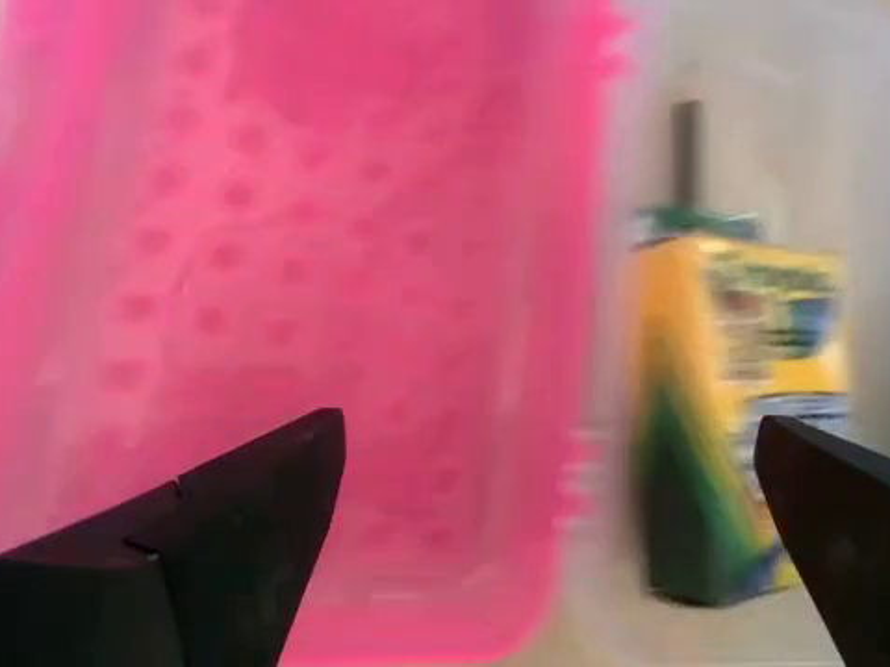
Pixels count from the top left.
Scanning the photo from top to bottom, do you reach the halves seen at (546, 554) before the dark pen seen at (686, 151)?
No.
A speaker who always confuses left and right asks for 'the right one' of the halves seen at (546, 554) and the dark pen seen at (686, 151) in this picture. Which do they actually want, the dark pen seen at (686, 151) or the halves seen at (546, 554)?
The halves.
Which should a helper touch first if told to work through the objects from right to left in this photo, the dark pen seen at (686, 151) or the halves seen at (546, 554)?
The dark pen.
